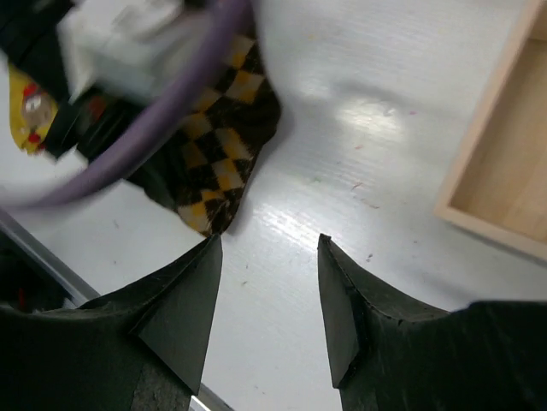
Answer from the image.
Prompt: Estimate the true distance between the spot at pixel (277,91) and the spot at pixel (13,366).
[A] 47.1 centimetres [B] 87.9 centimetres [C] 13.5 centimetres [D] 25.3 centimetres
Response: [D] 25.3 centimetres

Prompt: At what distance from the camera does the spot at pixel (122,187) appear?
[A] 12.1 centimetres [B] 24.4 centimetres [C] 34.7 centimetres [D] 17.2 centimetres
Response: [C] 34.7 centimetres

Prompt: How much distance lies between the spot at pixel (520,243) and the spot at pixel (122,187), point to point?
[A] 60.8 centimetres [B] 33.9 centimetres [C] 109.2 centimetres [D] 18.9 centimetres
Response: [B] 33.9 centimetres

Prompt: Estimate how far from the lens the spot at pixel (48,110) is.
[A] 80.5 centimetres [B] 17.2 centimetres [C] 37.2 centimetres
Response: [C] 37.2 centimetres

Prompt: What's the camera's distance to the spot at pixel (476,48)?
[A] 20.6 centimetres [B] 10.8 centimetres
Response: [A] 20.6 centimetres

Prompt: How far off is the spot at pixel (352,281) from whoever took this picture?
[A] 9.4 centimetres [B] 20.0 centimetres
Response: [A] 9.4 centimetres

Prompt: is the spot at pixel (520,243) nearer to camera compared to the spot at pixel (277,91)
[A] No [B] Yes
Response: [B] Yes

